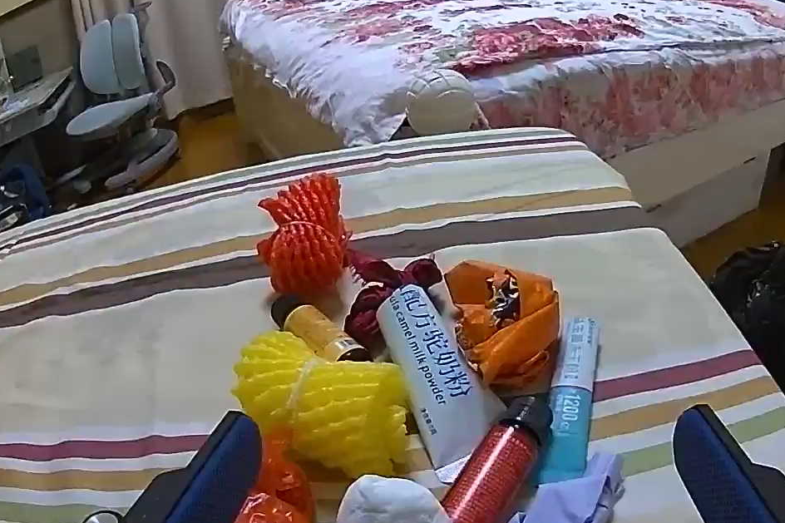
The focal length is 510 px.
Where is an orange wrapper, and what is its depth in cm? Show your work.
Position in the image: (506, 307)
Endpoints: (457, 333), (559, 311)
Apparent size = √((559 − 457)² + (333 − 311)²) = 104 px
Actual size ≈ 4.8 cm
Distance = focal length × actual size / apparent size = 510 × 4.8 / 104 = 23.5 cm
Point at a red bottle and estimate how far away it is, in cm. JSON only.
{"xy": [479, 502], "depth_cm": 16.5}
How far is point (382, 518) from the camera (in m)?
0.13
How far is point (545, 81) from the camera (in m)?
0.73
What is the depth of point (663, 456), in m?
0.20
